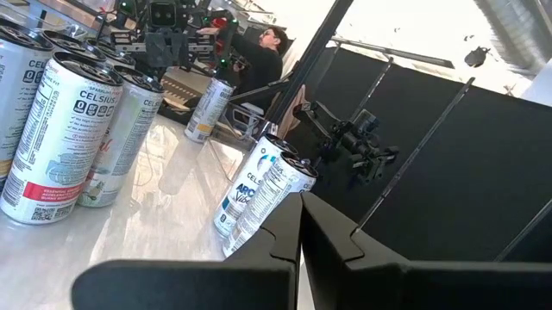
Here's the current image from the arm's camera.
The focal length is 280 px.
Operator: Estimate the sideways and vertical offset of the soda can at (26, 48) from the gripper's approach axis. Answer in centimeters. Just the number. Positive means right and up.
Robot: -20.9, 6.1
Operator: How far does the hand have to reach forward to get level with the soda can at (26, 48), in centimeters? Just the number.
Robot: 13.7
